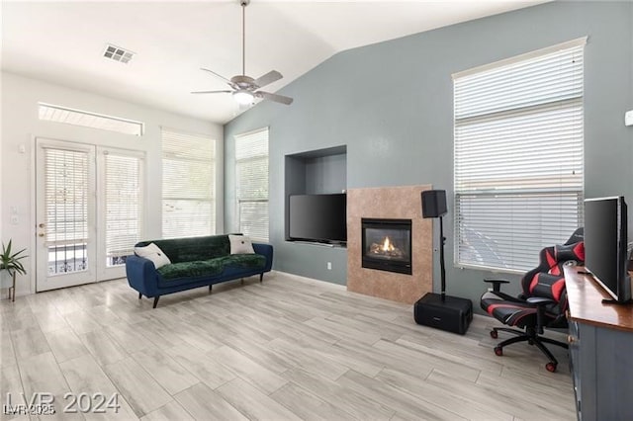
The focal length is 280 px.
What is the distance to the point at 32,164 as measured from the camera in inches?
175

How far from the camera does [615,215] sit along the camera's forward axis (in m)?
1.66

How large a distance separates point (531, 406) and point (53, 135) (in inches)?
271

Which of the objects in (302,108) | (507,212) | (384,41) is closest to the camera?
(507,212)

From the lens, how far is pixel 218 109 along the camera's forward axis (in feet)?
20.0

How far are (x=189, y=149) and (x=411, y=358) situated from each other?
19.6 feet

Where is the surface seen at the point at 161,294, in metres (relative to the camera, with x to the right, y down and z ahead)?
(-2.13, 1.15, 3.90)

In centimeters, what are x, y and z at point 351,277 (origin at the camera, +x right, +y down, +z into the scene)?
(57, 109, 460)

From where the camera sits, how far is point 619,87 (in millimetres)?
2713

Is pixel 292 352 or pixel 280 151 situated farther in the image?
pixel 280 151

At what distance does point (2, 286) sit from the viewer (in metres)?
4.14

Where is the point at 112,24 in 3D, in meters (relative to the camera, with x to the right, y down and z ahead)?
(-2.48, -2.26, 3.43)

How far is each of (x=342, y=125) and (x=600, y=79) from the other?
3046mm

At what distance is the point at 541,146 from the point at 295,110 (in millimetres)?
3850

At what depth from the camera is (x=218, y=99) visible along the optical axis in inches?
223

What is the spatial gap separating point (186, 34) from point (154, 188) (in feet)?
10.5

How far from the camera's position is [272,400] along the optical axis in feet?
6.66

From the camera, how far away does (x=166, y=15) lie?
340 cm

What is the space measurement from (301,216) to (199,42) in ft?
10.3

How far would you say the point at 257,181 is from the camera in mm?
6137

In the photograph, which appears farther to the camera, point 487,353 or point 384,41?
point 384,41

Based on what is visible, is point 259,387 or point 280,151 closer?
point 259,387

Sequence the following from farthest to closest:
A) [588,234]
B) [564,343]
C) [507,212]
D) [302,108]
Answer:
[302,108] → [507,212] → [564,343] → [588,234]
